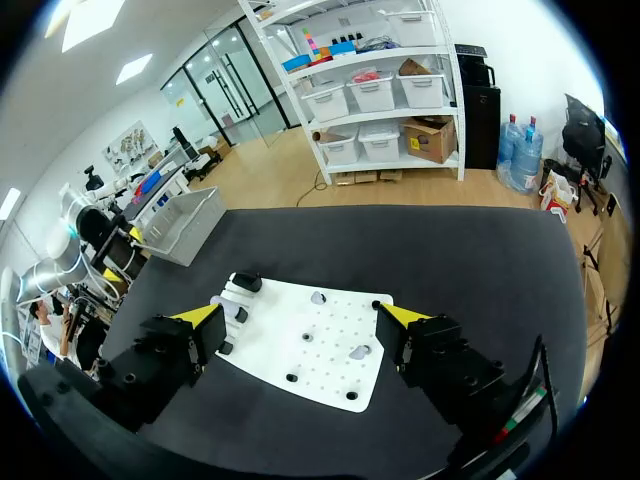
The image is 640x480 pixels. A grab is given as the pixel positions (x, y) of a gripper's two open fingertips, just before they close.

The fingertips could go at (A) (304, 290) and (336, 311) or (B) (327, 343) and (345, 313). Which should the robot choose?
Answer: A

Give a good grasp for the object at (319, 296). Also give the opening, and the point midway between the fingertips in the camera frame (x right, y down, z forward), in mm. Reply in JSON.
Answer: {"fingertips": [[312, 313], [327, 286]], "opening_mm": 45, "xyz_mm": [17, 94, 288]}

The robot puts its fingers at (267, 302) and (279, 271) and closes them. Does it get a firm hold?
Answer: No

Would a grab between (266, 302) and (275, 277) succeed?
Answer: No

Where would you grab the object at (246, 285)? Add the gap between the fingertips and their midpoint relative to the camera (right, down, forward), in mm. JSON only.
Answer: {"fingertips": [[244, 300], [260, 272]], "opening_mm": 57, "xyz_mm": [-95, 91, 348]}

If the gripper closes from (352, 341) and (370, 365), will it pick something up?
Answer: Yes

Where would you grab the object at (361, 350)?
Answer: [[354, 341], [368, 365]]

